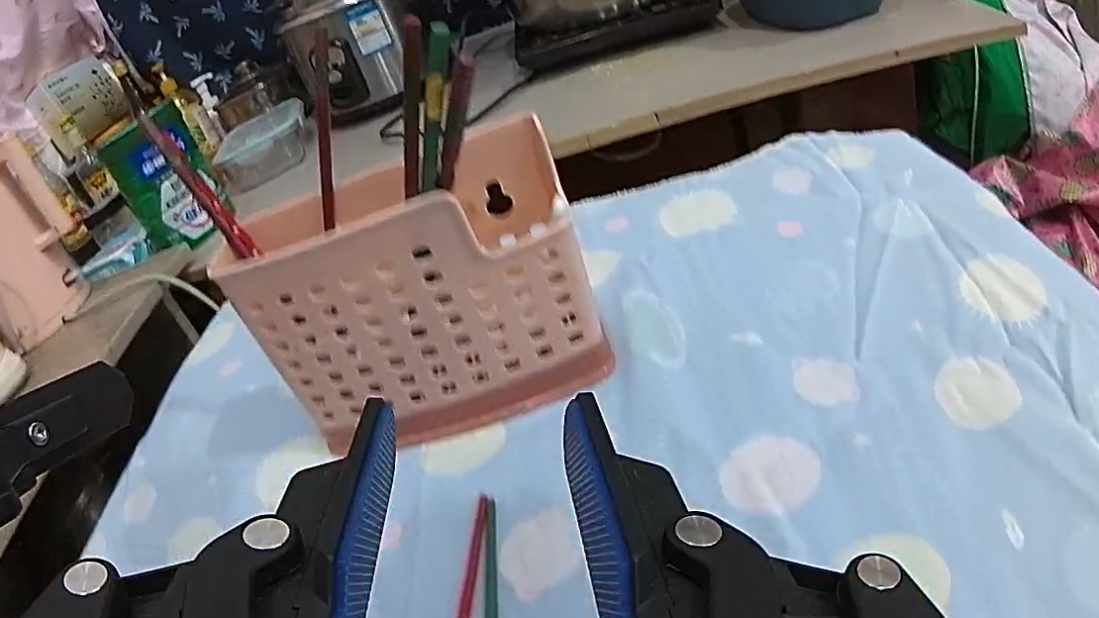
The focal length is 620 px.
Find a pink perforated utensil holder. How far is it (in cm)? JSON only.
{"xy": [454, 307], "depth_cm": 31.2}
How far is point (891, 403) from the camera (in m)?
0.249
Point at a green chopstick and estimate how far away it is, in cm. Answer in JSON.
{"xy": [493, 584], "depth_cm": 25.7}
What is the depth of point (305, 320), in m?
0.316
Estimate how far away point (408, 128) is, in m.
0.263
